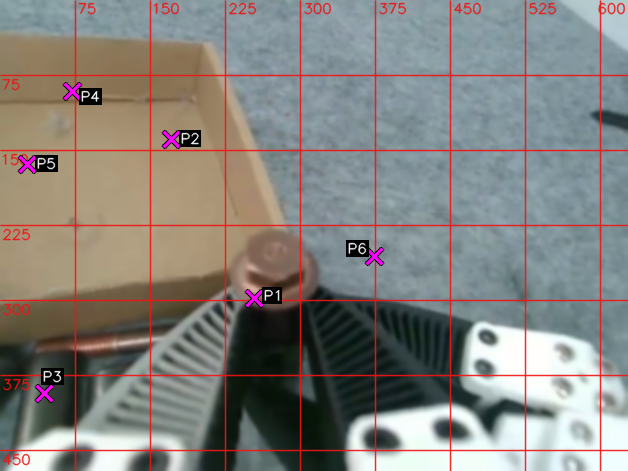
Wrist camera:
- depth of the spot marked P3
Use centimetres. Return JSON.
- {"value_cm": 16}
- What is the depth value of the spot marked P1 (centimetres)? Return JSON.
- {"value_cm": 11}
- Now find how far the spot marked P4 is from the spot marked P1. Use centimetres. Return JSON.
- {"value_cm": 21}
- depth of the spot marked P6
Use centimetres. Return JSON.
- {"value_cm": 26}
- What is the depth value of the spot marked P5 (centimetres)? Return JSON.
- {"value_cm": 23}
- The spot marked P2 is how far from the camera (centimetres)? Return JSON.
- {"value_cm": 26}
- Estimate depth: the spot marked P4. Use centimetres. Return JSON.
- {"value_cm": 26}
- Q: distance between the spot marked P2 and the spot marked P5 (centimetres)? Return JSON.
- {"value_cm": 7}
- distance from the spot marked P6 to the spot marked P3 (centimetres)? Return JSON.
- {"value_cm": 17}
